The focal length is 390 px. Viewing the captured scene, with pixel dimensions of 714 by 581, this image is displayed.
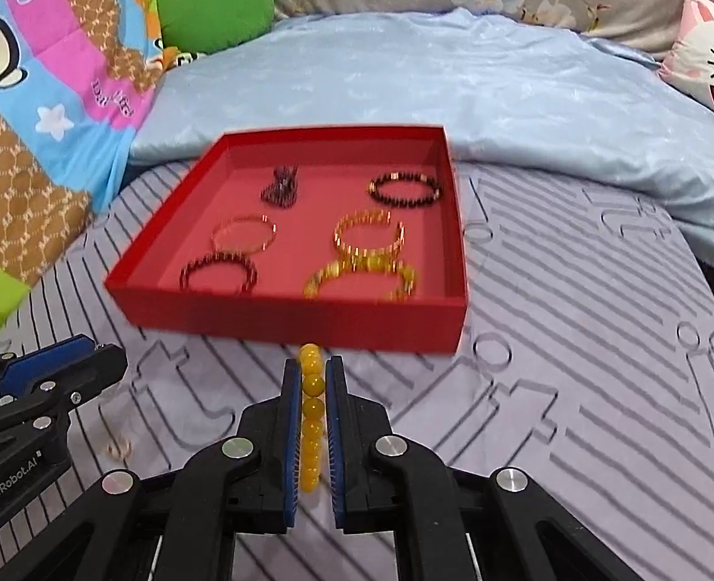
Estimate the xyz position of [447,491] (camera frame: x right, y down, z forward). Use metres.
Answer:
(0.018, 0.039, 0.067)

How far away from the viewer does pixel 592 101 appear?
471mm

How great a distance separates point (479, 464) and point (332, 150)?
0.329 m

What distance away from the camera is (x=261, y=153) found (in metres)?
0.403

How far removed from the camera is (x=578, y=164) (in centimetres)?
35.9

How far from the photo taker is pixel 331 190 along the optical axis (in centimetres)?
37.2

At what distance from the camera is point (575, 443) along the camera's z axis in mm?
186

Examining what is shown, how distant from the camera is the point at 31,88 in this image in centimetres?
34.5

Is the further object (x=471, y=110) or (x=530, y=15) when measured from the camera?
(x=530, y=15)

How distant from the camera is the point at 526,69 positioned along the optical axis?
57.2 cm

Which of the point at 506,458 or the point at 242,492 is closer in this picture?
the point at 242,492

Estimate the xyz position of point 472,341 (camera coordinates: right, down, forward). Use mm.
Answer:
(75, 33, 243)

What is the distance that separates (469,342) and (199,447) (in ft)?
0.583

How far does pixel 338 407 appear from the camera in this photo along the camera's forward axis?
0.095 m

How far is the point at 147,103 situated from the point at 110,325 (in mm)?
430

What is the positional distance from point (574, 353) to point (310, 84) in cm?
50.0

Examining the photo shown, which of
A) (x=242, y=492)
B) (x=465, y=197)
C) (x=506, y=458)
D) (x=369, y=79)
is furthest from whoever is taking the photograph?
(x=369, y=79)
